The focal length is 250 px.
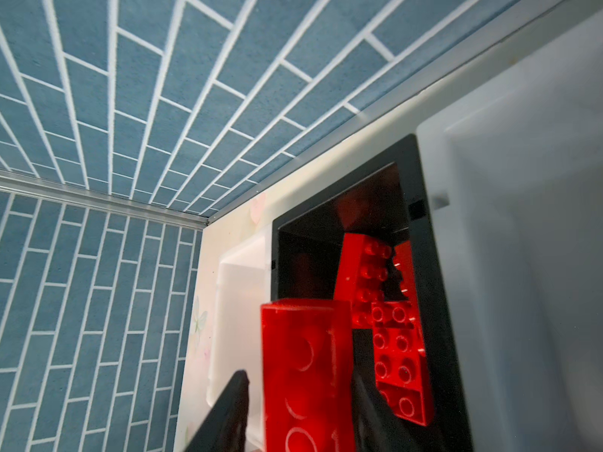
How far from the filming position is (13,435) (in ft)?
1.440

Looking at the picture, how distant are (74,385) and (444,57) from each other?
79.0cm

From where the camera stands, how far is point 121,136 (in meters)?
0.352

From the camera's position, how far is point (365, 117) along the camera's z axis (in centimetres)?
27.6

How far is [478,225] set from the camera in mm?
100

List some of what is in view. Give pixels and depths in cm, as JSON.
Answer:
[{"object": "red brick", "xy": [303, 375], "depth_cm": 8.1}]

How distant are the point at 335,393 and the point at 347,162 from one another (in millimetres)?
229

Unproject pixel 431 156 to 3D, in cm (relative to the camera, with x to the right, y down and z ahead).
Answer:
(5.3, -2.6, 10.7)

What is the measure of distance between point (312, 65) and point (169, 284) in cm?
60.7

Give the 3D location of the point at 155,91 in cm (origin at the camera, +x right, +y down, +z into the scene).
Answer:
(-15.7, -13.4, 27.0)

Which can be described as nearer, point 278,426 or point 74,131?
point 278,426

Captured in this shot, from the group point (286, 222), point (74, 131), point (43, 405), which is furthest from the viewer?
point (43, 405)

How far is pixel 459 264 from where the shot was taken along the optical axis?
0.092 m

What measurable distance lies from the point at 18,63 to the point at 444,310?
0.403 meters

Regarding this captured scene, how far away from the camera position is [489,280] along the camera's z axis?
0.093m

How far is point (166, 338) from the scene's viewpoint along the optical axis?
0.620 metres

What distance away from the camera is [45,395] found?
0.474 metres

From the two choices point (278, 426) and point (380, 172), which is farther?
point (380, 172)
